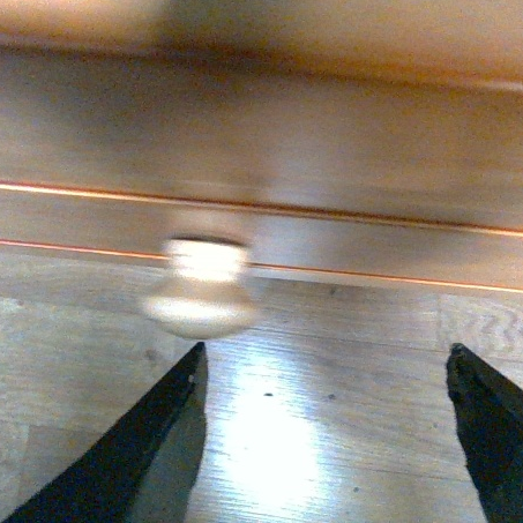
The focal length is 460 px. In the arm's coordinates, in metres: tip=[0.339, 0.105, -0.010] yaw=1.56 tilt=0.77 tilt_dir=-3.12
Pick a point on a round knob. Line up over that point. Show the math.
Round knob: pixel (202, 289)
Going straight down, the gripper lands at: (296, 362)
Error right in the picture ≈ -0.024 m
Error up in the picture ≈ 0.012 m
Picture right, in the arm's axes = (cos(yaw), sin(yaw)) = (cos(1.56), sin(1.56)) = (0.011, 1.000)
Picture up, in the arm's axes = (-sin(yaw), cos(yaw)) = (-1.000, 0.011)
Move = error right * picture right + error up * picture up = -0.024 * (0.011, 1.000) + 0.012 * (-1.000, 0.011) = (-0.012, -0.024) m
New position = tip + move = (0.339, 0.105) + (-0.012, -0.024) = (0.327, 0.081) m
Length of the move = sqrt((-0.012)^2 + (-0.024)^2) = 0.027 m
Lined up before the move (within 0.02 m)? 0.027 >= 0.02, so no
